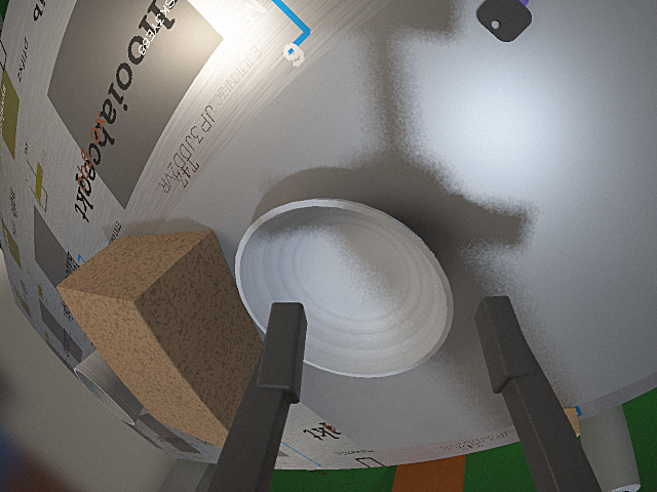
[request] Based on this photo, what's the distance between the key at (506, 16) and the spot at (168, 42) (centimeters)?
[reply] roughly 17.6 centimeters
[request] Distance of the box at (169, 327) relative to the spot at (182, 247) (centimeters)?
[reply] roughly 5.1 centimeters
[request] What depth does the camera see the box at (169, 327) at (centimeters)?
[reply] roughly 16.5 centimeters
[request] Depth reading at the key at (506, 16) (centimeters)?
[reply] roughly 9.3 centimeters
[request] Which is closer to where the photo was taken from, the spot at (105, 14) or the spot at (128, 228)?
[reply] the spot at (105, 14)
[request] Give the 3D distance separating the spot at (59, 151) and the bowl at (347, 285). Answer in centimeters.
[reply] roughly 30.2 centimeters
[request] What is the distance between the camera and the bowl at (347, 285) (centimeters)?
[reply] roughly 18.8 centimeters
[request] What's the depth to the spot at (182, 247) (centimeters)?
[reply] roughly 19.1 centimeters
